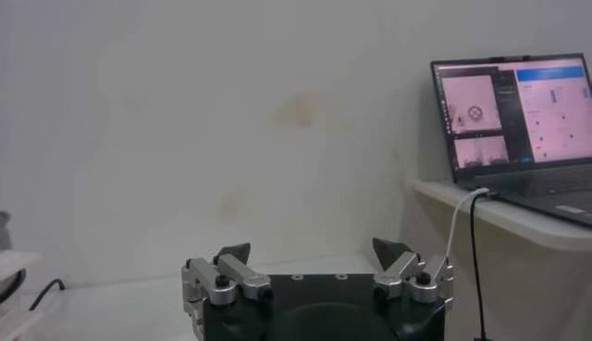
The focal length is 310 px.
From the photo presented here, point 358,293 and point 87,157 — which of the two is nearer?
point 358,293

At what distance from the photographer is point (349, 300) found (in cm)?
14.3

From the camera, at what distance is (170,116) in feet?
1.972

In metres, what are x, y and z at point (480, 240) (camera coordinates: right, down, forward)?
(0.416, 0.146, 0.690)

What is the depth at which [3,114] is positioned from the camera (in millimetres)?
560

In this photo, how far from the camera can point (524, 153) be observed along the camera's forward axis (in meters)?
0.617

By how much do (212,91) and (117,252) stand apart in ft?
1.263

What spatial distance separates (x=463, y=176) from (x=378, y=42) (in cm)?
32.5

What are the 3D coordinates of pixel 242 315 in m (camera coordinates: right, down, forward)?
(-0.025, 0.061, 0.134)

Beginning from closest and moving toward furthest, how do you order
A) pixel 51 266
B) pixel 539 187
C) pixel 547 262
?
pixel 539 187
pixel 51 266
pixel 547 262

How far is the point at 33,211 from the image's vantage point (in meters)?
0.592

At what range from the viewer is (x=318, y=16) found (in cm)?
61.2

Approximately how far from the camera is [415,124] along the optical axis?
2.227 ft

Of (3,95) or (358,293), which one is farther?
(3,95)

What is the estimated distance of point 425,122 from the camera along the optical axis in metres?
0.682

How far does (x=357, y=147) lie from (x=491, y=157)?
267 millimetres

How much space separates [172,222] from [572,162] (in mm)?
840
